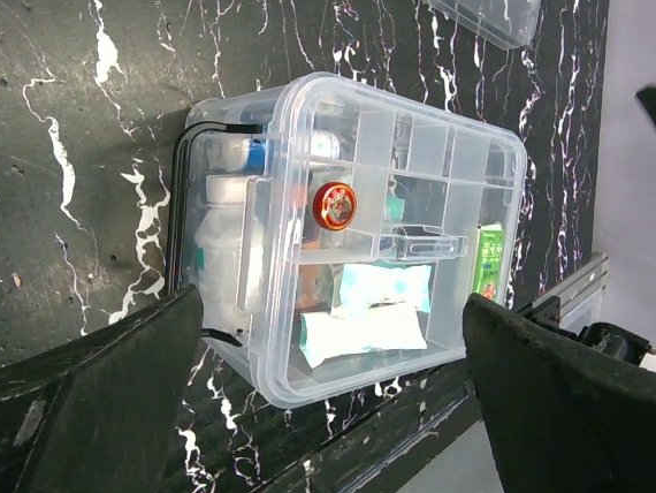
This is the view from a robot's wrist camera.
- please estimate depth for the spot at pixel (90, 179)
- 26.2 cm
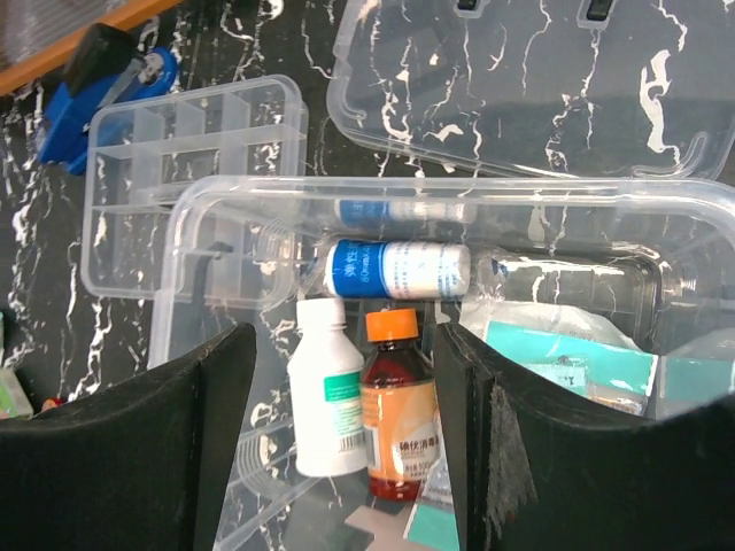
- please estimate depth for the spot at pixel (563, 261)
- 24.3 cm
